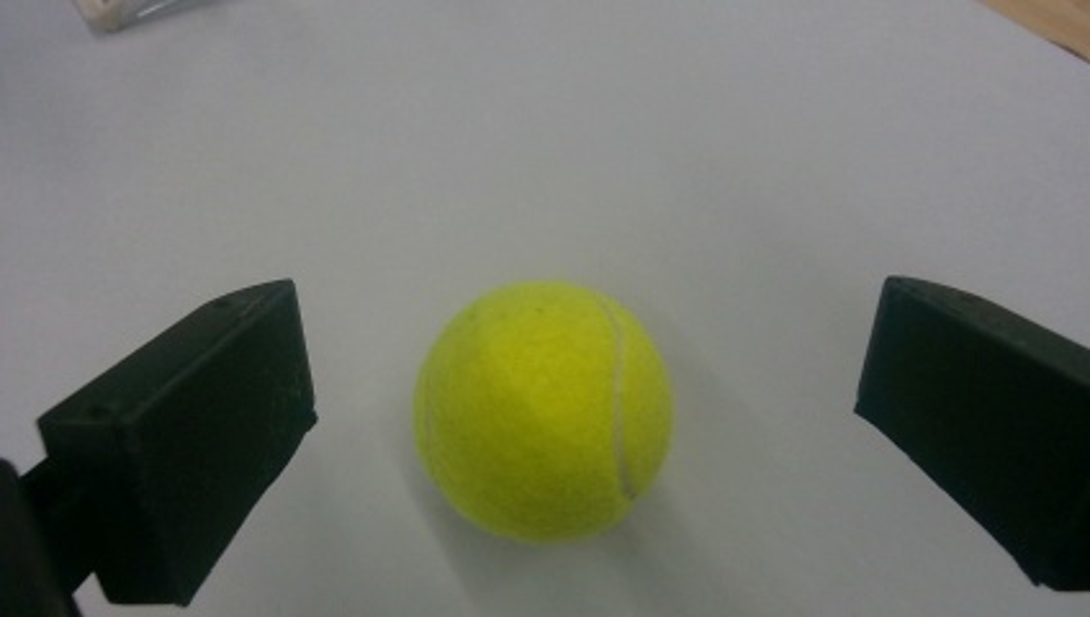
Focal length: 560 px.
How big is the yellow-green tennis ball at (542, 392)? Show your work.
Physical size ≈ 5.9 cm
Endpoints: (542, 284), (542, 541)
Apparent size = 541 − 284 = 257 px
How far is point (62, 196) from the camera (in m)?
0.226
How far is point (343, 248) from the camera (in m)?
0.212
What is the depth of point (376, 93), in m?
0.250
